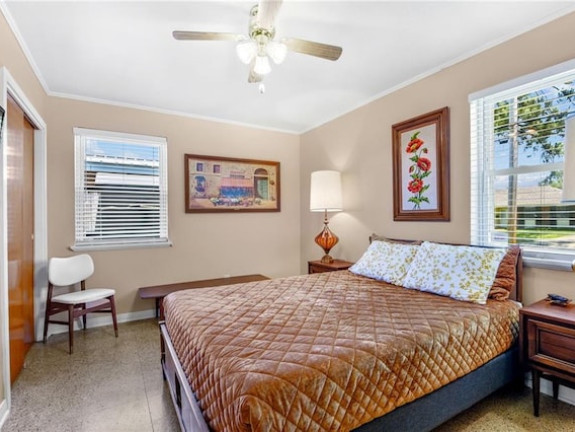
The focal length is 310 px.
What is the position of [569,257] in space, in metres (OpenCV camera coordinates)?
(1.92, 0.28, 2.10)

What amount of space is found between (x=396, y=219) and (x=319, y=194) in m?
0.98

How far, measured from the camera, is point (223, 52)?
8.35 ft

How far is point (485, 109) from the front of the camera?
2.56m

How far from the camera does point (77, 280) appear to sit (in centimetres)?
321

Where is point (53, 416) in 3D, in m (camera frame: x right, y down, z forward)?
(-1.46, 1.24, 1.94)

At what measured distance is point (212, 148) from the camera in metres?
4.21

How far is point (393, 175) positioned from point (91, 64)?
3032mm

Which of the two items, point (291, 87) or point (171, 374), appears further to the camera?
point (291, 87)

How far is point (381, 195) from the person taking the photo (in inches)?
137

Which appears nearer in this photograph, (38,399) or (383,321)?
(383,321)

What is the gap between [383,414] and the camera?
4.43ft

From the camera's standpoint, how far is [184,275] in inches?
158

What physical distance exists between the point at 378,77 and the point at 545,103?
1375mm

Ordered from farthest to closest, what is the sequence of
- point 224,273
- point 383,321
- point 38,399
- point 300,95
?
point 224,273 > point 300,95 > point 38,399 > point 383,321

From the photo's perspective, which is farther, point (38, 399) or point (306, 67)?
point (306, 67)

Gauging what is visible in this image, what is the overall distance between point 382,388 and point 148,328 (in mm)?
2925

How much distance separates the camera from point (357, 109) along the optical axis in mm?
3750

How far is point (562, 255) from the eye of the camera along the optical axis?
83.9 inches

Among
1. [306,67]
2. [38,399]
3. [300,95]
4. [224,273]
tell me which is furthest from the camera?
[224,273]

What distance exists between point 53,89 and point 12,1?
1473 mm

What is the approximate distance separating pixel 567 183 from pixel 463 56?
57.7 inches

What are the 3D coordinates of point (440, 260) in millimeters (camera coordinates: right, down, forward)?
(1176, 336, 2375)
